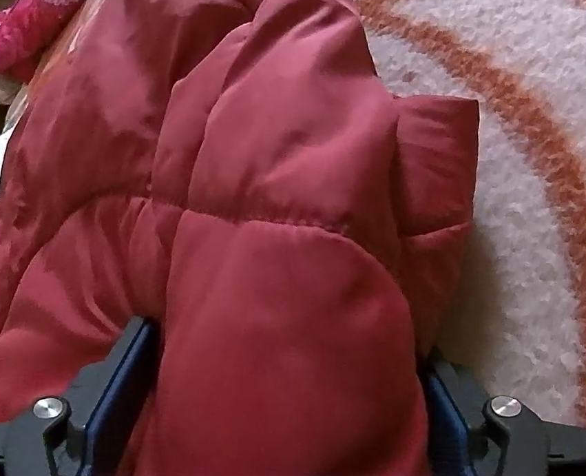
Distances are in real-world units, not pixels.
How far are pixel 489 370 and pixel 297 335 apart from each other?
68 mm

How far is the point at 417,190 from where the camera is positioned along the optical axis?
94 millimetres

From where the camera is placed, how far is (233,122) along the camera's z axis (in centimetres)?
9.6

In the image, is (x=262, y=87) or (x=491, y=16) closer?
(x=262, y=87)

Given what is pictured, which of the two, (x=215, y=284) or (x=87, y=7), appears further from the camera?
(x=87, y=7)

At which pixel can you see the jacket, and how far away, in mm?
(252, 152), 89 mm

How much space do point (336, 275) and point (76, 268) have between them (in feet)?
0.311

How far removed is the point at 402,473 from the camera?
74 mm

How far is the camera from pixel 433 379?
0.296 feet

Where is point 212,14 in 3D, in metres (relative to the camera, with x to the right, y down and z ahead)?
(-0.026, -0.074, 0.124)

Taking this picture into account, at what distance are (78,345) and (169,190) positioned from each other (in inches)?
2.32

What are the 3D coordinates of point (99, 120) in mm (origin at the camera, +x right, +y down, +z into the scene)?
(-66, -40, 130)

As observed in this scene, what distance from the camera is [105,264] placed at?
0.122 meters

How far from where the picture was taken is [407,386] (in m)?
0.081

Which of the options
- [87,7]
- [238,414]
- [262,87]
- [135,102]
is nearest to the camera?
[238,414]

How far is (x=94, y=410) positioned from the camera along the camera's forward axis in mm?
74

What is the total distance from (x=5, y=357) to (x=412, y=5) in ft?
0.762

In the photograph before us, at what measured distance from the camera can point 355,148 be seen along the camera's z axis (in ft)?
0.278
